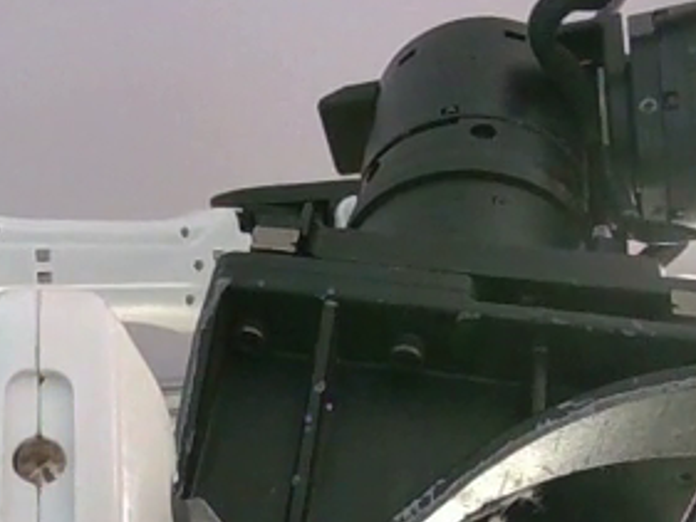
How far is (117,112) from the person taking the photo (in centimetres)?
76.1

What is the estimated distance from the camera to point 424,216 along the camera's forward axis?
247mm

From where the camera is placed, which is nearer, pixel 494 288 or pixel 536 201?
pixel 494 288

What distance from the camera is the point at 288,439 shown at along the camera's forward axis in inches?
7.81

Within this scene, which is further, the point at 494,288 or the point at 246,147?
the point at 246,147

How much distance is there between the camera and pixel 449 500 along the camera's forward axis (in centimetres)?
18.9

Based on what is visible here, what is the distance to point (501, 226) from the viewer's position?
0.246 meters

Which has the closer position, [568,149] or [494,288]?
[494,288]

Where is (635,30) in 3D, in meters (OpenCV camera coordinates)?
(0.065, -0.054, 0.283)

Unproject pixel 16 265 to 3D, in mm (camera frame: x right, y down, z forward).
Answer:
(-152, 1, 473)

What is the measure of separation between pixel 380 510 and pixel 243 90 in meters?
0.620

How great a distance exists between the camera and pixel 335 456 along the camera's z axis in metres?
0.197

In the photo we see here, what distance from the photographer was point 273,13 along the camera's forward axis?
76.6 cm

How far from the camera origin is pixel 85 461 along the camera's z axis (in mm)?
100

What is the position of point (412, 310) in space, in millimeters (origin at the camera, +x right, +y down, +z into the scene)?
(11, 9, 204)

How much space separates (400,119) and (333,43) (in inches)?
20.36

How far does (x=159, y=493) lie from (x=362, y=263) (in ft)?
0.367

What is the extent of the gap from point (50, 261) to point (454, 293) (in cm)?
31.9

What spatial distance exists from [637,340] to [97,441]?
0.414 feet

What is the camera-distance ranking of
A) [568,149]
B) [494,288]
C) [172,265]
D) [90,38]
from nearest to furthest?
[494,288], [568,149], [172,265], [90,38]

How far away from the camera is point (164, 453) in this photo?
11.3 cm

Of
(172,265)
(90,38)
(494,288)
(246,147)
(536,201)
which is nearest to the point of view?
(494,288)
